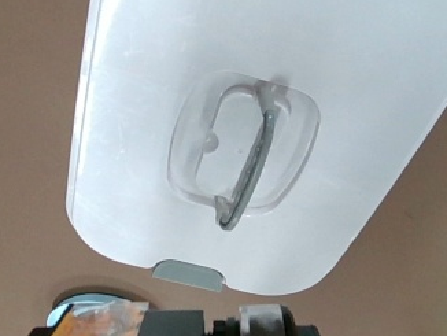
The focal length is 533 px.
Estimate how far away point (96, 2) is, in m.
0.314
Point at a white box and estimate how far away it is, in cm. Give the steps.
Pixel: (152, 96)
Edges: (85, 37), (417, 148)
Span in the image = sqrt((417 - 85)**2 + (148 - 37)**2) = 350 px
True span ~ 23.6 cm
Depth = focal length * true span / span in the image = 533 * 23.6 / 350 = 35.9 cm
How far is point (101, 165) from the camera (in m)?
0.401
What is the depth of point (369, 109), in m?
0.350
